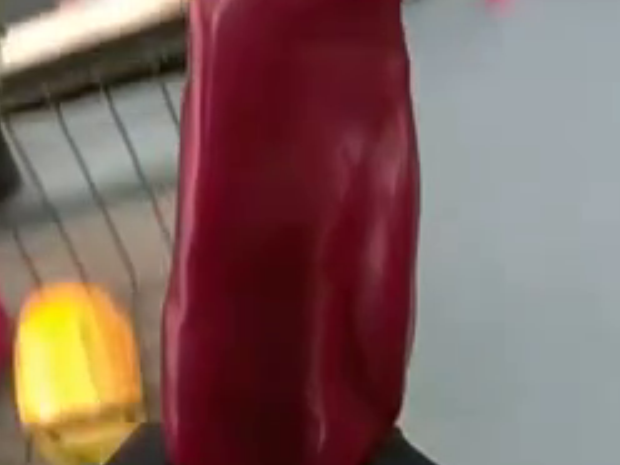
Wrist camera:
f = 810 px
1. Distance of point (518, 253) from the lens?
Depth: 410 mm.
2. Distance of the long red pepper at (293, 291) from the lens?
Depth: 87 mm.
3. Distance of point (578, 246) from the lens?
Depth: 404 mm.
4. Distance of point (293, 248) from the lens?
Depth: 87 mm.
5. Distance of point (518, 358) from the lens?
Depth: 367 mm.
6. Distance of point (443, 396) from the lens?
Depth: 362 mm.
